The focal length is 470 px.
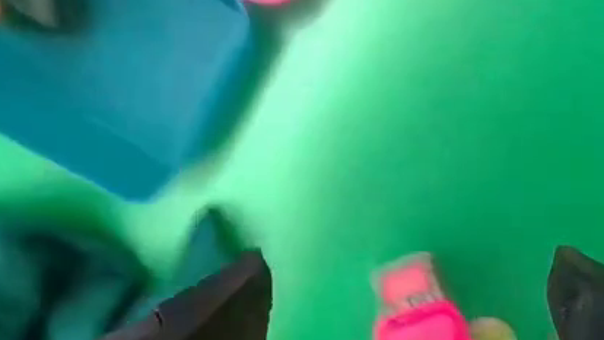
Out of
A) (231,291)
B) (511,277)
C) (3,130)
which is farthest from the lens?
(511,277)

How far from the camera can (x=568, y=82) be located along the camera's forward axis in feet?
0.946

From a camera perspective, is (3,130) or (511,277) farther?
(511,277)

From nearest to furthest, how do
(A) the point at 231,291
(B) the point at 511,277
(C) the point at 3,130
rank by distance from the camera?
1. (A) the point at 231,291
2. (C) the point at 3,130
3. (B) the point at 511,277

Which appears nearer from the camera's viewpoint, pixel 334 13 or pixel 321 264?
pixel 334 13

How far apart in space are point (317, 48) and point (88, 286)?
0.211m

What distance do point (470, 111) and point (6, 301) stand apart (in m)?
0.306

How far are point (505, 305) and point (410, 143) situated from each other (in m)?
0.137

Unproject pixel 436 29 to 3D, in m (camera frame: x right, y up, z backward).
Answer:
(0.086, 0.089, -0.294)

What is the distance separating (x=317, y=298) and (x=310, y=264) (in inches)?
1.03

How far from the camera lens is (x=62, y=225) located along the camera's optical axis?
35.1 centimetres

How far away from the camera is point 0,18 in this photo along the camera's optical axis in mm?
257

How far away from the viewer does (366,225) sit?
32.4 cm

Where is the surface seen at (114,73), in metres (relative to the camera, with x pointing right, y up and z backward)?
(-0.118, 0.061, -0.323)

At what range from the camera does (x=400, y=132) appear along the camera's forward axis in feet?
1.014

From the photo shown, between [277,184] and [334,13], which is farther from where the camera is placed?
[277,184]

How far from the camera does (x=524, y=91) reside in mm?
293

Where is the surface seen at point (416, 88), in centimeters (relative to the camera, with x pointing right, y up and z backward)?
(7.5, 5.3, -30.3)

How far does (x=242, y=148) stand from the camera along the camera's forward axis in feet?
1.066

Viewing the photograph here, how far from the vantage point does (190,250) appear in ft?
1.023

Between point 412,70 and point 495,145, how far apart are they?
0.244 feet

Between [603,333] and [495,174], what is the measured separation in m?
0.244

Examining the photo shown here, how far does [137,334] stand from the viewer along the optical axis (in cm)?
6.9
